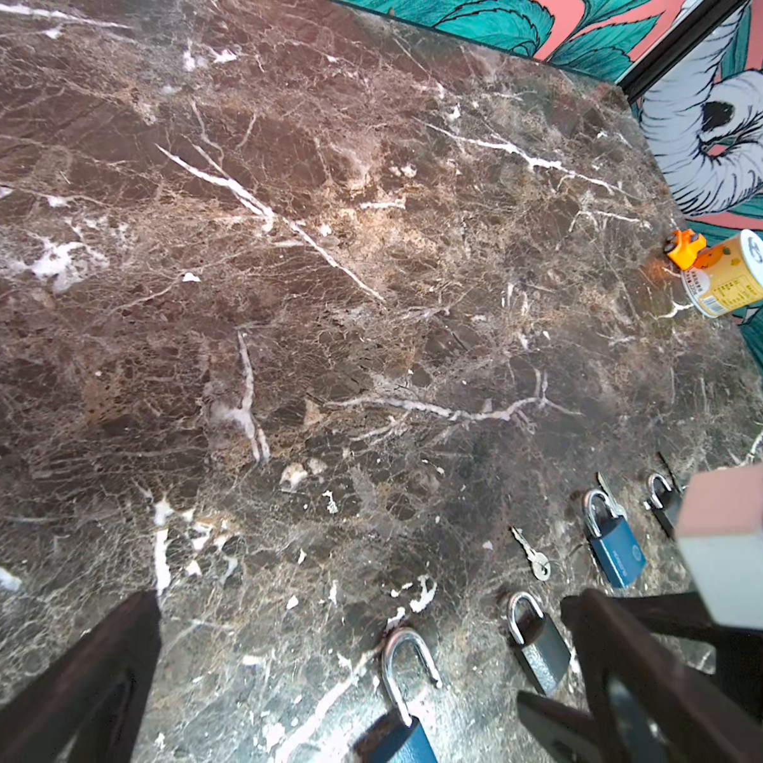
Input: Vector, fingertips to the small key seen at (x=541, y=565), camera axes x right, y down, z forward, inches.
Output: (4.9, 3.0, 7.8)
